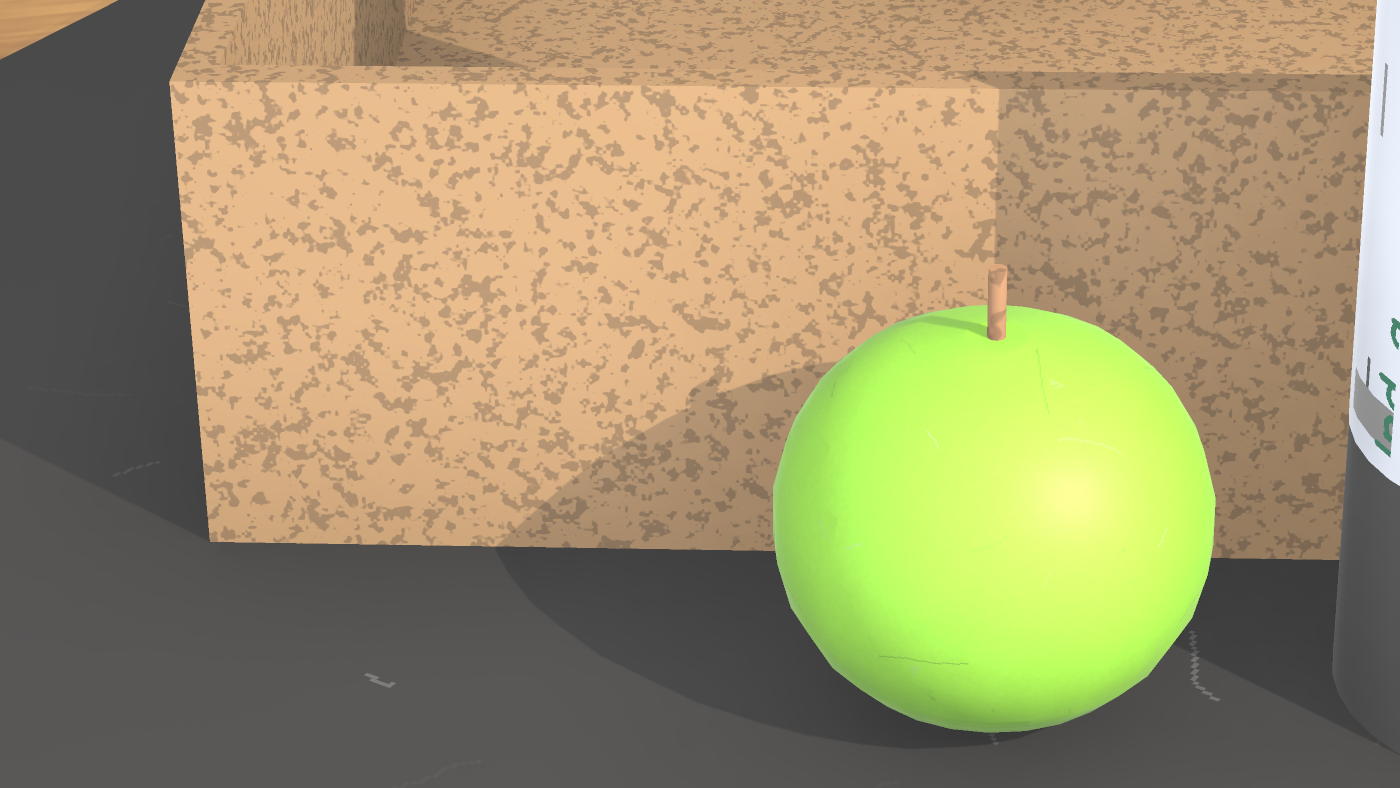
Q: Distance from camera to point [621, 751]: does it exceed 40 inches?
A: No.
Q: What depth would a depth sensor at the camera report for point [1291, 532]?
A: Roughly 22.8 inches from the viewpoint.
Q: At what distance from the camera does point [1119, 527] appear?
A: Depth: 20.2 inches.
Q: quick q: point [463, 116] farther from cam than point [1033, 62]?
A: No.
Q: What is the depth value of point [759, 454]?
A: Maybe 22.8 inches.
Q: Find the depth of point [939, 196].
A: 22.0 inches from the camera.
Q: Can you measure point [939, 196] to point [759, 454]?
A: roughly 1.9 inches
